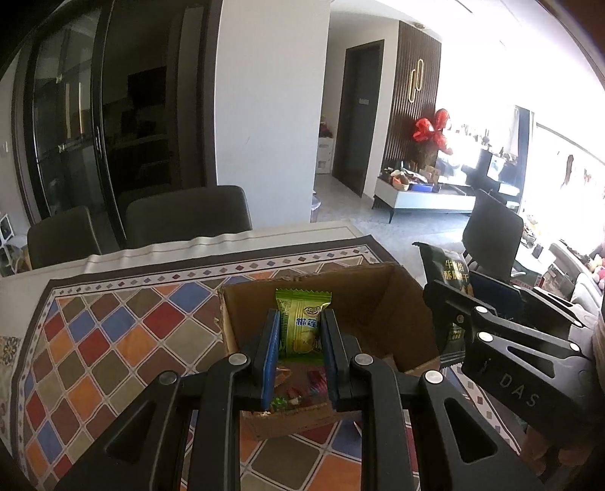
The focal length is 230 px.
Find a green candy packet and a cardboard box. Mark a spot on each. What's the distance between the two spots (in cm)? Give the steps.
Green candy packet: at (301, 307), depth ~ 12.0 cm
Cardboard box: at (379, 306), depth ~ 34.2 cm
Offset across the image ~ 13.3 cm
Depth offset = 34.2 - 12.0 = 22.2 cm
Straight-line distance = sqrt(offset across the image**2 + depth offset**2) = sqrt(13.3**2 + 22.2**2) = 25.9 cm
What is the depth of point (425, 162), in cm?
224.6
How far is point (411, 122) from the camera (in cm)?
203.4
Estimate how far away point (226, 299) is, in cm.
24.5
